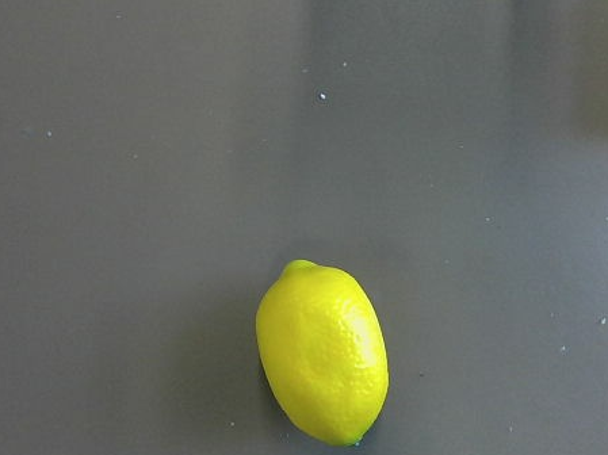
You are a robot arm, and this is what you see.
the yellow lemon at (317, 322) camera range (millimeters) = 296
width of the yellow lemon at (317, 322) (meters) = 0.058
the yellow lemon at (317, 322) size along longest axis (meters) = 0.092
